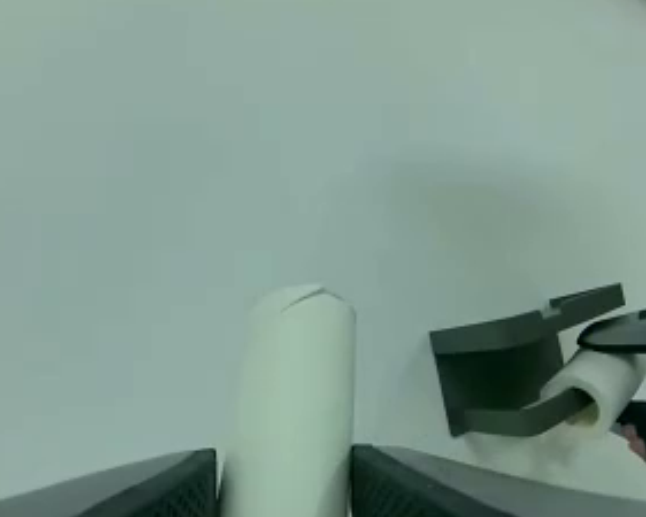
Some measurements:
**Question:** I need to know: is the holder @ x=523, y=368 nearer the camera than the tube @ x=286, y=444 is? Answer yes or no.
**Answer:** No

**Question:** I need to know: is the spot at pixel x=155, y=42 nearer the camera than the spot at pixel x=534, y=44 is? Answer yes or no.
**Answer:** Yes

**Question:** I need to know: is the spot at pixel x=219, y=419 nearer the camera than the spot at pixel x=387, y=155 is? Answer yes or no.
**Answer:** Yes

**Question:** How much distance separates the camera from the spot at pixel x=233, y=230 (inches)? Round it. Use a full sentence.
**Answer:** From the viewpoint of this photo, the spot at pixel x=233, y=230 is 12 inches away.

**Question:** What's the range from the camera to the spot at pixel x=536, y=442 (inches)? Round it. Use a full sentence.
**Answer:** The spot at pixel x=536, y=442 lies at roughly 12 inches from the camera.

